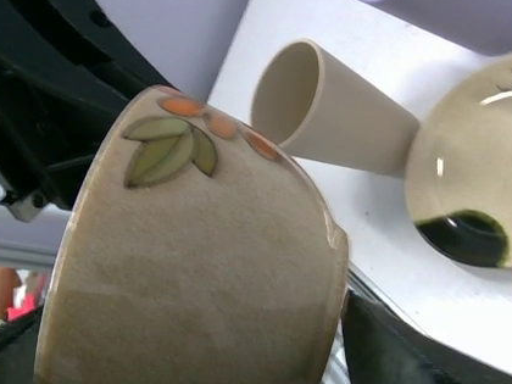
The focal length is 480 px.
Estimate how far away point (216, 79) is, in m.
0.781
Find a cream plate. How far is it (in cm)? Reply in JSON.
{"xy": [506, 174], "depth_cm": 33.9}
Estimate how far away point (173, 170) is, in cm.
10.6
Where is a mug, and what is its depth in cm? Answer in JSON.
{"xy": [198, 295], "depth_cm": 10.1}
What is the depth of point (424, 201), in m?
0.384
